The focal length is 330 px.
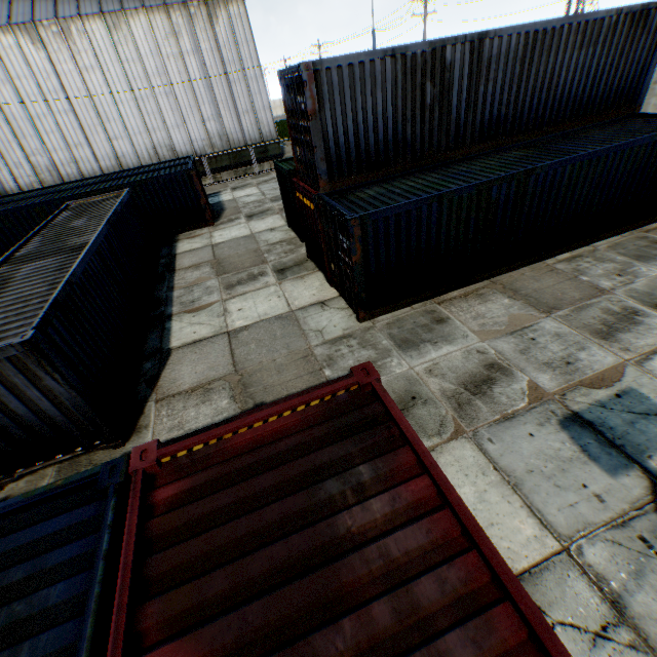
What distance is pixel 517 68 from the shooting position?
377 inches

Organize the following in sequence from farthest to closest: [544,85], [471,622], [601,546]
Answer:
1. [544,85]
2. [601,546]
3. [471,622]

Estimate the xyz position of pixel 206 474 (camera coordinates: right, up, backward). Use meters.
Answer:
(-1.13, -1.35, -3.04)

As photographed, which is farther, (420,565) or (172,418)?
(172,418)

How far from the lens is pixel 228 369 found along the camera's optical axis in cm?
861

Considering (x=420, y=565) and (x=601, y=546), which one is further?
(x=601, y=546)

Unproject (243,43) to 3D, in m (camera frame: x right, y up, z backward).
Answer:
(-6.67, 22.42, -25.86)

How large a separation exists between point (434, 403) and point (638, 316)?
5698 mm

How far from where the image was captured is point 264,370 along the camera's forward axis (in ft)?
27.5

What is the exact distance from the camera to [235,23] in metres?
25.3

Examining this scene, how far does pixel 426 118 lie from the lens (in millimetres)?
9453

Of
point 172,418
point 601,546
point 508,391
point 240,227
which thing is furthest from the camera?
point 240,227

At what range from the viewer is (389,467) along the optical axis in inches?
112

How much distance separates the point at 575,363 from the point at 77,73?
3445 centimetres

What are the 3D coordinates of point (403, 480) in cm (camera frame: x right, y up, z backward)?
(63, -128, -275)

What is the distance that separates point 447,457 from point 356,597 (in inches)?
164

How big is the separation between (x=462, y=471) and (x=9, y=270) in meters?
11.6

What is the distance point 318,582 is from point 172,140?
32234 millimetres

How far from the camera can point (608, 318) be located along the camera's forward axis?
8016 mm

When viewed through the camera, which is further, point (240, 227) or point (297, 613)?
point (240, 227)

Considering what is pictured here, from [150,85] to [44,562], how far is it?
3221cm

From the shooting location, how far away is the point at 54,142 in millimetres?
24531

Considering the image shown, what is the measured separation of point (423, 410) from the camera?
6.71 meters
